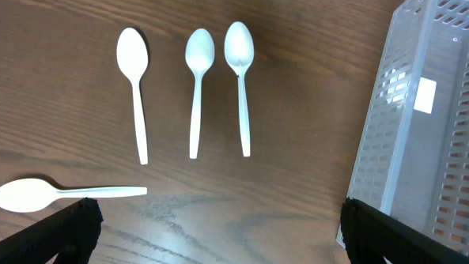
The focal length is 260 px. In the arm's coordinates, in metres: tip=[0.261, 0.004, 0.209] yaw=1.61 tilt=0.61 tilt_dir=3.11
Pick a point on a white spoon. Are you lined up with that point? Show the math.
White spoon: at (24, 195)
Where the gripper would land if it went straight down: (208, 177)
Offset right in the picture ≈ -0.216 m
Offset up in the picture ≈ -0.022 m
Picture right, in the arm's axes = (cos(yaw), sin(yaw)) = (cos(1.61), sin(1.61)) = (-0.039, 0.999)
Picture up, in the arm's axes = (-sin(yaw), cos(yaw)) = (-0.999, -0.039)
Move = offset right × picture right + offset up × picture up = -0.216 × (-0.039, 0.999) + (-0.022) × (-0.999, -0.039) = (0.030, -0.215) m
New position = tip + move = (0.261, 0.004) + (0.030, -0.215) = (0.291, -0.211) m
Distance to move = √(0.030² + (-0.215)²) = 0.217 m
Lined up (within 0.02 m)? 0.217 ≥ 0.02, so no
